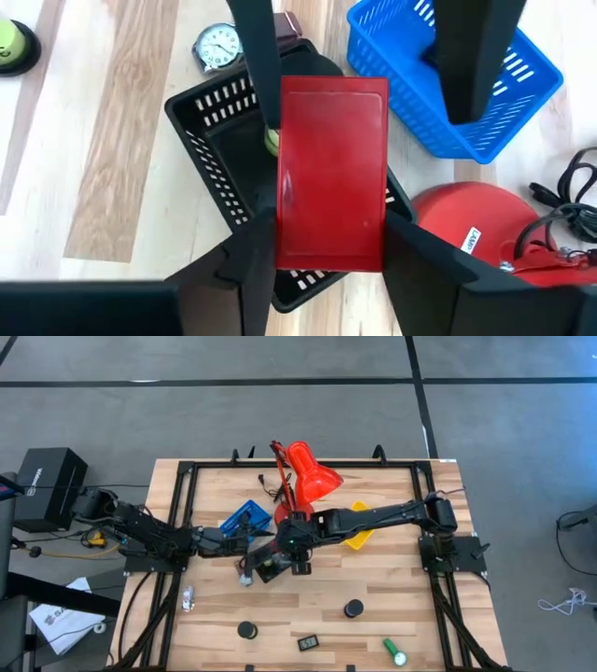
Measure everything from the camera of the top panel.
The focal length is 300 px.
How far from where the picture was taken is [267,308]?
8.7 centimetres

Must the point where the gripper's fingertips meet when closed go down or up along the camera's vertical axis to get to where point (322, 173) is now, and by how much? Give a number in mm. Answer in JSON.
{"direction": "up", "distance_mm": 17}

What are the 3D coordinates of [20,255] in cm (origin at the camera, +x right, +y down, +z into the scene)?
(-20.0, 6.1, 21.5)

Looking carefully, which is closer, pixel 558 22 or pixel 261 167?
pixel 261 167

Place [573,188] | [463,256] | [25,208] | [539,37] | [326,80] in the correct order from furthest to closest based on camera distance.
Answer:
[539,37], [573,188], [25,208], [326,80], [463,256]

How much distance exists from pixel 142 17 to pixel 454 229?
1.031 feet

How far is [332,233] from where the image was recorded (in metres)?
0.096

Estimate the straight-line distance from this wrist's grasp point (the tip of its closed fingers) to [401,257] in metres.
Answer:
0.032

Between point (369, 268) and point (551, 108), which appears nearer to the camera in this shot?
point (369, 268)

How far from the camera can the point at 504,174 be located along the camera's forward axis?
28.4cm

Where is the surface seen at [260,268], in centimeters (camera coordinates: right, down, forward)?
(-1.0, 2.5, 7.6)

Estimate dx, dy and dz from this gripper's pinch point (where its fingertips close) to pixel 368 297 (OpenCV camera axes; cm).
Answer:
(4.6, 8.5, 13.7)

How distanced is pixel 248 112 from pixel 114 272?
159mm

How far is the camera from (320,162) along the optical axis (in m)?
0.095

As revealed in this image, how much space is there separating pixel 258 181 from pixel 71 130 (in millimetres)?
151

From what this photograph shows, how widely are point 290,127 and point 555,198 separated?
0.963ft

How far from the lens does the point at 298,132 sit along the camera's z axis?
95mm

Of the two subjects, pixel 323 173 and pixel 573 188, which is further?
pixel 573 188

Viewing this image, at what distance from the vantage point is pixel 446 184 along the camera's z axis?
0.862 feet

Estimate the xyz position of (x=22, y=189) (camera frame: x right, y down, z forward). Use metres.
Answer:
(-0.205, 0.015, 0.223)

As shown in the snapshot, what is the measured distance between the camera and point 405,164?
27.2cm

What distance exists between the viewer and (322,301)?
24.1cm

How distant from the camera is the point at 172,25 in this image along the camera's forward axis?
264 millimetres

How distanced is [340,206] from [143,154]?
0.659ft

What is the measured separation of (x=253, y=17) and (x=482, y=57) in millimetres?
61

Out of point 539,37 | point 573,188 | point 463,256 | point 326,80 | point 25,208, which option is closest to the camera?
point 463,256

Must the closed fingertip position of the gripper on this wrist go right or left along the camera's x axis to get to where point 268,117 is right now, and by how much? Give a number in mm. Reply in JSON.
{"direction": "left", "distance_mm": 19}
